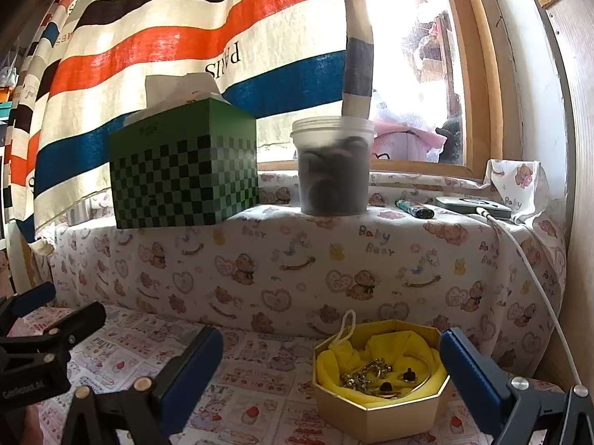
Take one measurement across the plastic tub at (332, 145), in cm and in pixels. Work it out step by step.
Actual size ~ 7.6 cm
Opposite edges: (298, 166), (369, 166)
Size in pixels = 369 - 298 = 71 px
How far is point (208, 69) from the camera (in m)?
0.314
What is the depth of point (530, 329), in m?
0.260
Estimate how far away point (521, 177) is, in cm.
26.0
